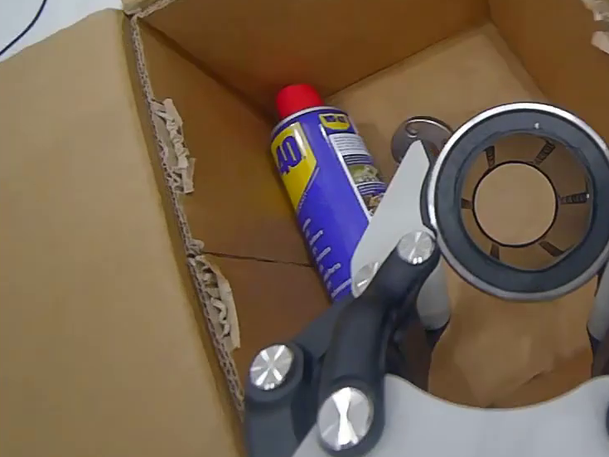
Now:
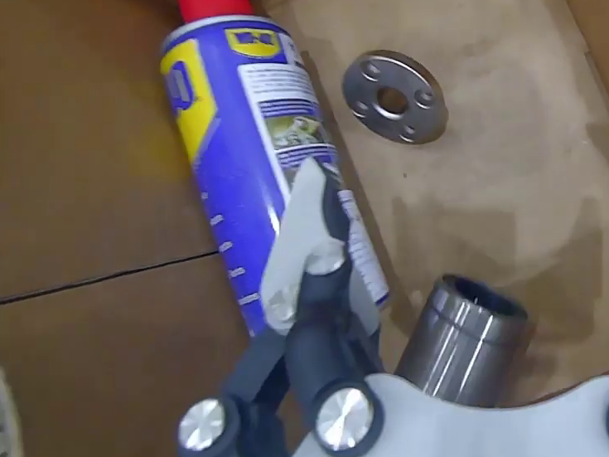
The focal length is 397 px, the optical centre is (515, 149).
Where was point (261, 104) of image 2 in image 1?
[344, 157]
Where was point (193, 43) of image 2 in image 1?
[297, 124]
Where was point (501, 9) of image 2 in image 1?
[489, 87]
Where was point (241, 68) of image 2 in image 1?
[330, 136]
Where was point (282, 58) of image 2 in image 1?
[351, 130]
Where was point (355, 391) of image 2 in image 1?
on the gripper
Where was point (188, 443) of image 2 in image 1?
on the gripper
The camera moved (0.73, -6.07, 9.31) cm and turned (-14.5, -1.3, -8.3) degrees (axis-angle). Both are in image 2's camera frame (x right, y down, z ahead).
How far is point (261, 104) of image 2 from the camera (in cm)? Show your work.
Same point in image 1: (344, 157)
Lens distortion: small
Without the rotation = (344, 157) rotated by (14.5, 1.3, 8.3) degrees = (357, 30)
Disparity in x = 357 - 261 = 96 px
Pixels from centre = 357 - 515 = -158 px
Depth = (focal length · move right - pixels from centre · move ahead) / disparity = (397 · 0.73 - (-158) · 9.31) / 96 = (289.81 - (-1470.98)) / 96 = 1760.79 / 96 = 18.3 cm
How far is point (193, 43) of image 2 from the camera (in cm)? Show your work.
Same point in image 1: (297, 124)
Lens distortion: too large to triangulate
Depth ≈ 17.6 cm
